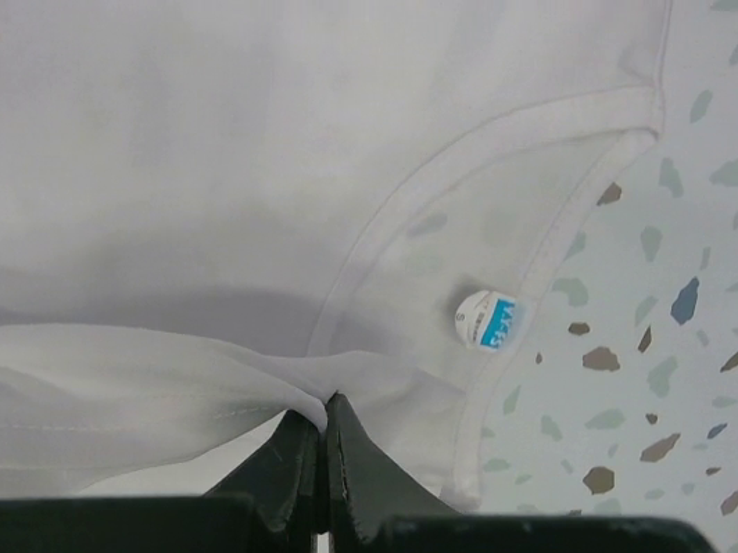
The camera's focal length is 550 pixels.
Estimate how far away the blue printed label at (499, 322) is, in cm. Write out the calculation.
Physical size ~ 2.1 cm
Endpoints: (489, 347), (509, 301)
Size in the image = sqrt((509 - 489)**2 + (347 - 301)**2) = 50 px
Distance = focal length * physical size / size in the image = 550 * 2.1 / 50 = 23.1 cm
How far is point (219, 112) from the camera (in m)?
0.177
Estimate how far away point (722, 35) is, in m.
0.193
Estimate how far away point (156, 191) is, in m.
0.184
